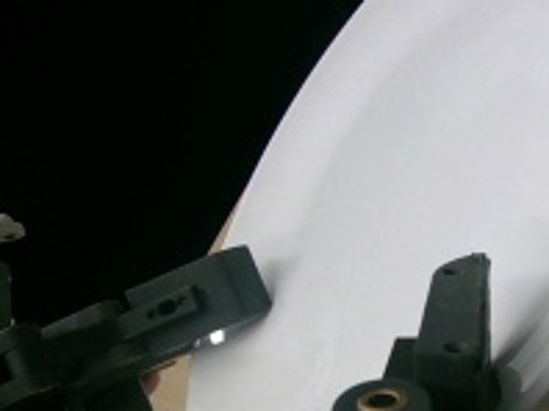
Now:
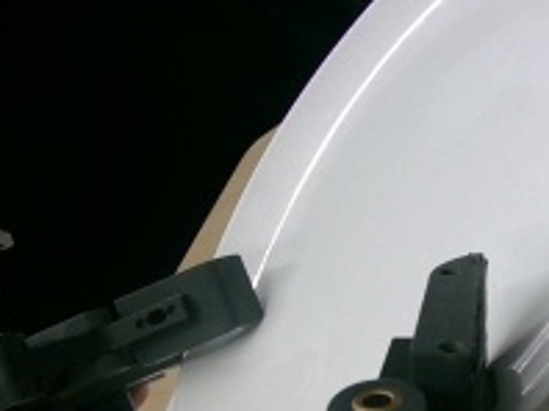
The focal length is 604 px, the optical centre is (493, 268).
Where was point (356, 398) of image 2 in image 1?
on the gripper
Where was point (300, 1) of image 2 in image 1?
out of view
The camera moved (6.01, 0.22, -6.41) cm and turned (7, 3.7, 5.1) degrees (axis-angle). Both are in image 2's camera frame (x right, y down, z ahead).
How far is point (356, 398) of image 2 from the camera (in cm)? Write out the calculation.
Match in image 1: it moves with the camera, so can't triangulate
Depth by eye ≈ 6.9 cm
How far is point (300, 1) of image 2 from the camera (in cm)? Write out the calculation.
Match in image 1: out of view, so can't triangulate
Depth by eye ≈ 179.0 cm
